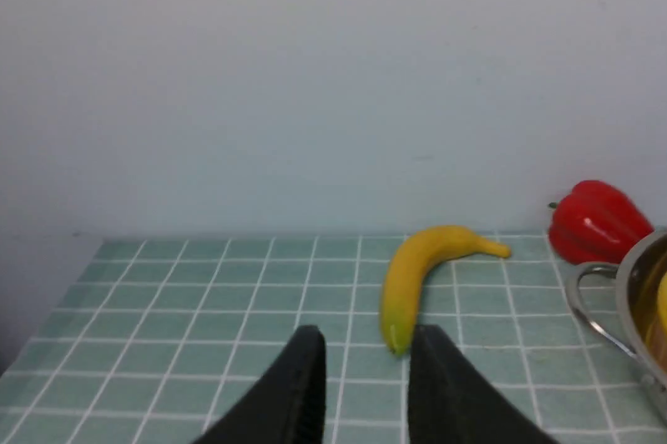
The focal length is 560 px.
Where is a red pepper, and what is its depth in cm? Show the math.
Pixel: (598, 226)
Opposite edges: (560, 255), (627, 197)
Size in pixels = √((627 - 560)² + (255 - 197)²) = 89 px
Actual size ≈ 7.7 cm
Distance from the camera = focal length · actual size / size in pixels = 560 · 7.7 / 89 = 48.4 cm
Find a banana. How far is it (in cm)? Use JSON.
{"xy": [441, 243], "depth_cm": 51.6}
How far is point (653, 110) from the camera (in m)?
0.482
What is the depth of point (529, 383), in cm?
41.5
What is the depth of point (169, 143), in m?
0.529
